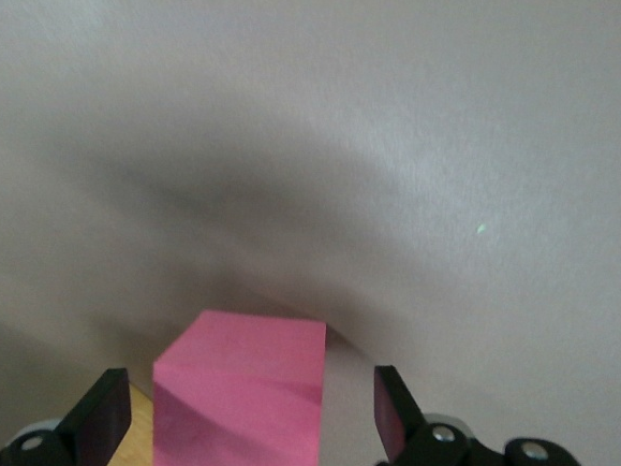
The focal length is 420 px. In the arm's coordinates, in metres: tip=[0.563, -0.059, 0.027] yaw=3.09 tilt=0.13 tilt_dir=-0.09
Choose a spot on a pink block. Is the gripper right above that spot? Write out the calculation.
Pink block: pixel (238, 384)
Where the gripper would land: (252, 372)
Offset right in the picture ≈ 0.000 m
Offset up in the picture ≈ 0.010 m (as if seen from straight overhead; perspective puts the point's pixel below the landing spot)
Picture right, in the arm's axes = (cos(yaw), sin(yaw)) = (cos(3.09), sin(3.09)) = (-0.999, 0.052)
Picture up, in the arm's axes = (-sin(yaw), cos(yaw)) = (-0.052, -0.999)
Move = offset right × picture right + offset up × picture up = 0.000 × (-0.999, 0.052) + 0.010 × (-0.052, -0.999) = (-0.001, -0.010) m
Goal = tip + move = (0.563, -0.059) + (-0.001, -0.010) = (0.562, -0.069) m
Distance to move = √((-0.001)² + (-0.010)²) = 0.010 m
Lined up (within 0.02 m)? 0.010 < 0.02, so yes
